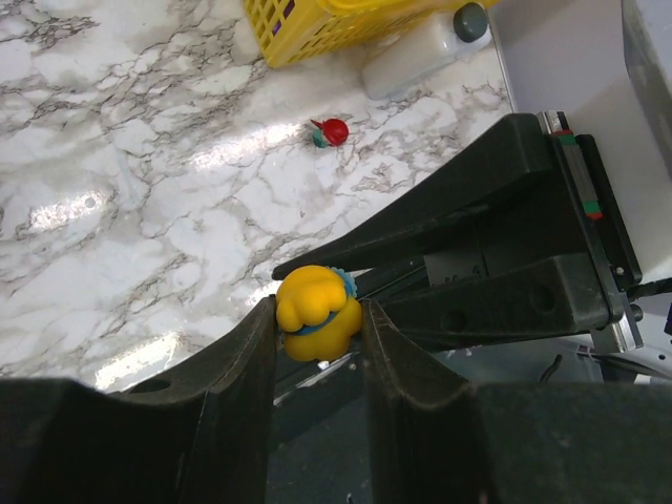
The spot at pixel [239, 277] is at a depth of 50.9 centimeters.
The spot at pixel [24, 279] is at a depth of 41.6 centimeters.
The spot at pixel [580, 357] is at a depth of 72.2 centimeters.
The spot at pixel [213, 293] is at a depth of 49.6 centimeters.
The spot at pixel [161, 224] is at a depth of 46.8 centimeters.
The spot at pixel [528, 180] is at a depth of 12.9 centimeters.
